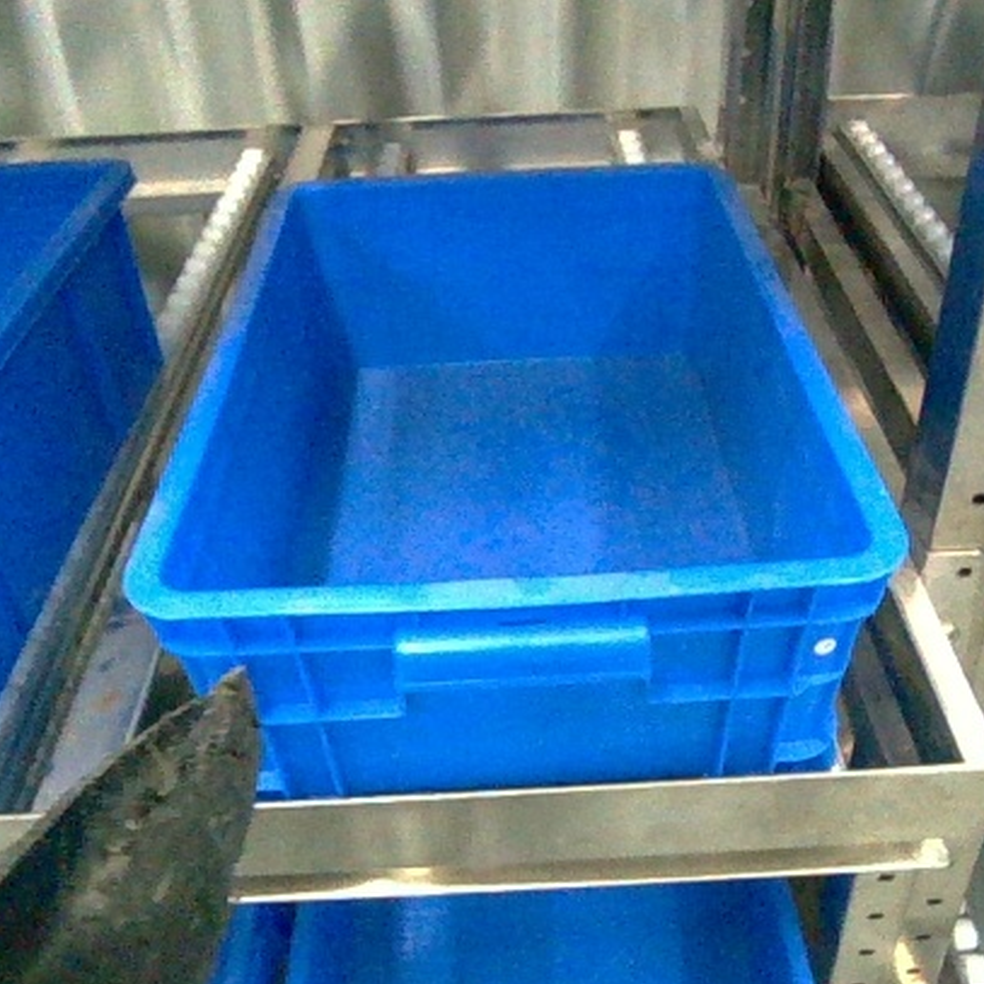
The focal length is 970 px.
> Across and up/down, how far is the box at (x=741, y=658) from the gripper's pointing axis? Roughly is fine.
Shift 8 centimetres to the right and 19 centimetres down.
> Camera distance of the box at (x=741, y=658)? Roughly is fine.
It's 42 centimetres away.
